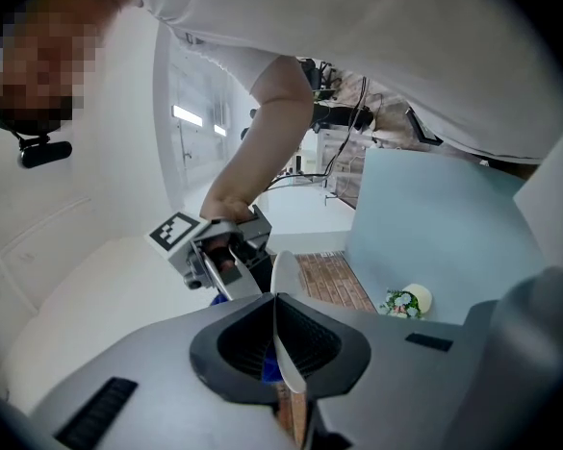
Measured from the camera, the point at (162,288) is 61 cm away.
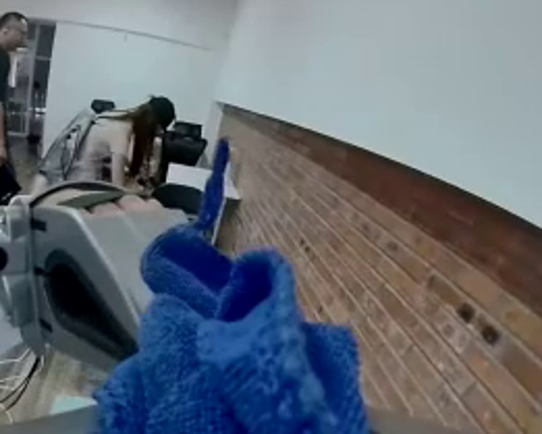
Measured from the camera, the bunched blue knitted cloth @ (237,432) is 7 cm away.
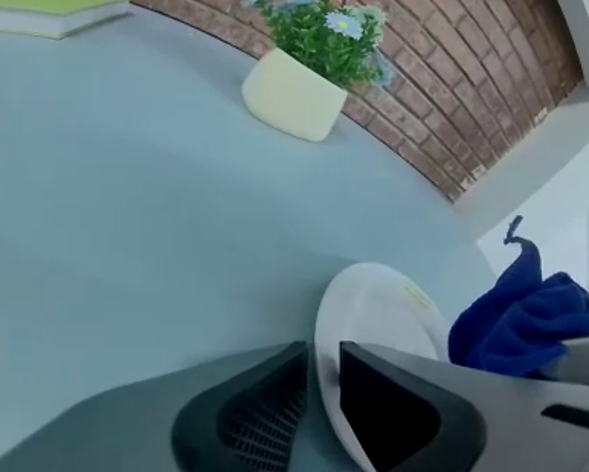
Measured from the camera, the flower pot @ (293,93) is 23 cm away.
